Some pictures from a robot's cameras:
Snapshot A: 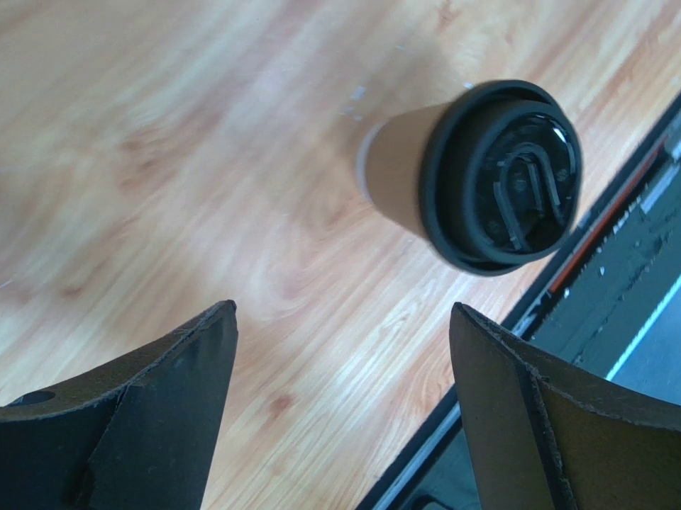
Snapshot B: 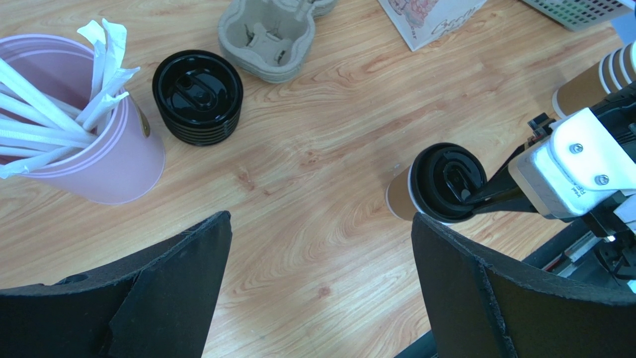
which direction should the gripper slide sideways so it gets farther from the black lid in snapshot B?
Right.
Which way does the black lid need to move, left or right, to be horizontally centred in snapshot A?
Left.
